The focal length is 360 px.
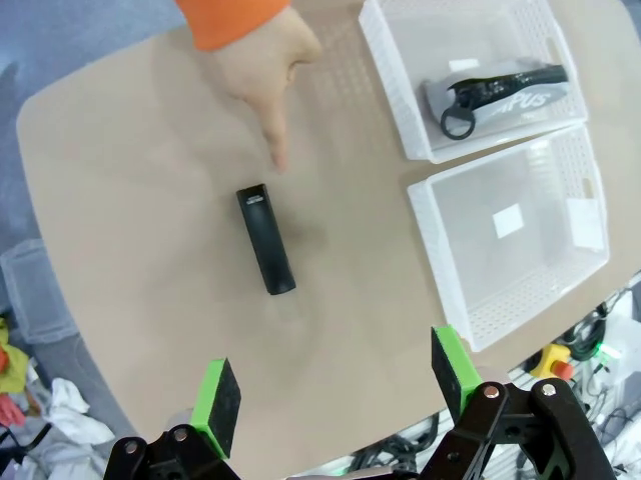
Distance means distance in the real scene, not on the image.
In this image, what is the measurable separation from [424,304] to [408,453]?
0.37 m

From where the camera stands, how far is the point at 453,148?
38.0 cm

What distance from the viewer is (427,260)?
0.44m

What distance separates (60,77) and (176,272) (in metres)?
1.26

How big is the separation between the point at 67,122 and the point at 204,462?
414 millimetres

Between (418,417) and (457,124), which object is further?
(418,417)

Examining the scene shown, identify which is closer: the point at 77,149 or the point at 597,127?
the point at 77,149

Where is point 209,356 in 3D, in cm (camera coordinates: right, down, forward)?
(-13.2, 13.0, 40.1)

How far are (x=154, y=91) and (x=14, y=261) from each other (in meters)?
1.24

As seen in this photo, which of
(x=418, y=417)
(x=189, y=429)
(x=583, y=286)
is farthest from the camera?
(x=583, y=286)

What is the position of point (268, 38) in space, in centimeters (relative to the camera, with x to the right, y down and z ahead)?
(-3.8, -14.8, 22.9)

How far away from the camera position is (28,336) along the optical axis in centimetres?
108.4

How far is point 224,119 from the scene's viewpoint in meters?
0.37

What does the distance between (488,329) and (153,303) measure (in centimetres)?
40.1

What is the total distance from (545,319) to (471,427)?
21.19 inches

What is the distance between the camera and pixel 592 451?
0.203 ft

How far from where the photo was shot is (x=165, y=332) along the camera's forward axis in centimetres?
38.8

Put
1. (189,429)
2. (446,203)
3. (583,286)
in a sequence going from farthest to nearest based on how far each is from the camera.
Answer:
(583,286) > (446,203) > (189,429)

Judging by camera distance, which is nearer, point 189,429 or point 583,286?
point 189,429

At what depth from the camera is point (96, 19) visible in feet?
3.36

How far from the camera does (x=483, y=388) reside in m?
0.10

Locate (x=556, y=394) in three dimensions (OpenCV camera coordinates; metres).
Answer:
(0.069, 0.044, 0.086)

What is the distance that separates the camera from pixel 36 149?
12.87 inches
